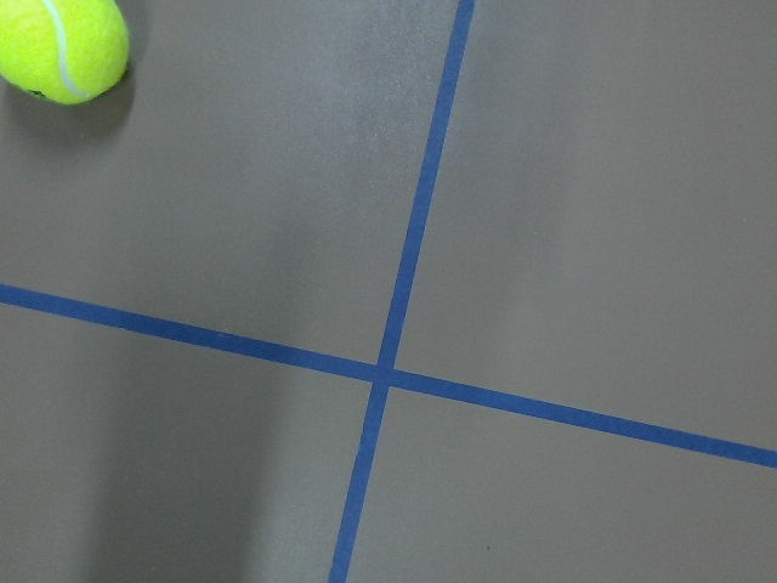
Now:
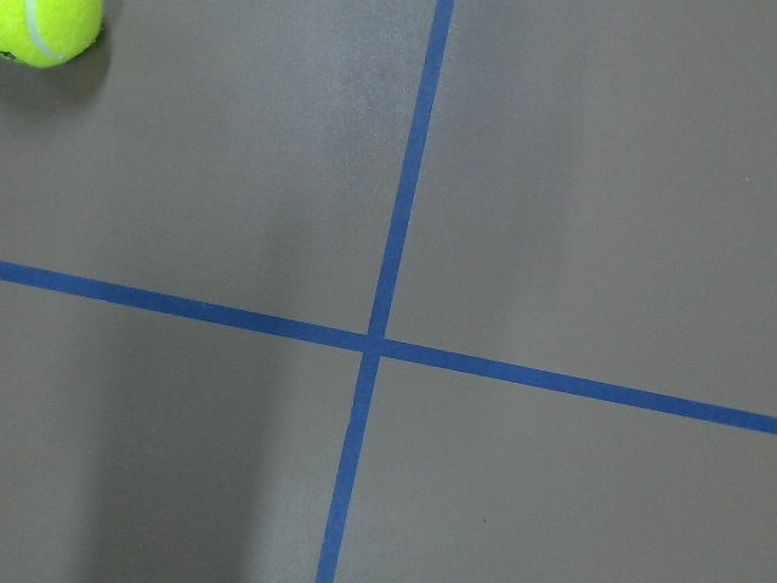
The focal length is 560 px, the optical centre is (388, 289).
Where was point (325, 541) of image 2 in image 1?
[333, 566]
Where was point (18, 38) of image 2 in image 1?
[49, 78]
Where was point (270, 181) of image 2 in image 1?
[285, 215]
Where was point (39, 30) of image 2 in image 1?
[69, 71]
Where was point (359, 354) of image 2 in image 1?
[369, 384]
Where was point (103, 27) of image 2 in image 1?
[128, 67]
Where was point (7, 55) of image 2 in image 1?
[38, 94]
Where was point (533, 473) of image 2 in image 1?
[536, 502]
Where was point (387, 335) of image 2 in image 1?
[397, 366]
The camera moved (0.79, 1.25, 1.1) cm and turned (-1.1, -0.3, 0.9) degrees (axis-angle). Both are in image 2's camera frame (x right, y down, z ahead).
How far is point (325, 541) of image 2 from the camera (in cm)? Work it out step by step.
In image 1: (333, 566)
Lens distortion: small
Without the rotation = (333, 566) rotated by (1.1, 0.3, -0.9) degrees = (341, 553)
Shift in x = 341 - 325 = 16 px
Pixels from centre = 341 - 388 = -47 px
Depth = (focal length * move right - pixels from centre * move ahead) / shift = (560 * 0.79 - (-47) * 1.1) / 16 = (442.4 - (-51.7)) / 16 = 494.1 / 16 = 30.9 cm
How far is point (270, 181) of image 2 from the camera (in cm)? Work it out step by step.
In image 1: (285, 215)
Lens distortion: small
Without the rotation = (285, 215) rotated by (1.1, 0.3, -0.9) degrees = (287, 206)
Shift in y = 206 - 181 = 25 px
Pixels from centre = 206 - 289 = -83 px
Depth = (focal length * move down - pixels from centre * move ahead) / shift = (560 * 1.25 - (-83) * 1.1) / 25 = (700 - (-91.3)) / 25 = 791.3 / 25 = 31.7 cm
